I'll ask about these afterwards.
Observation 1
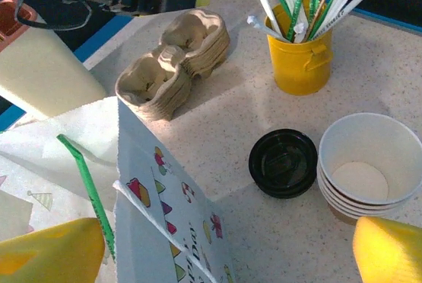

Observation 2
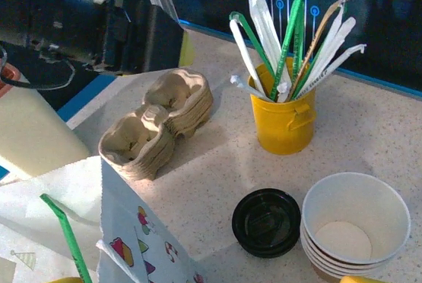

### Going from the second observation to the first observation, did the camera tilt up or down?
down

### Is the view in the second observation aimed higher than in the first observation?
yes

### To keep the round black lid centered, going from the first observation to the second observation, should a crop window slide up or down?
down

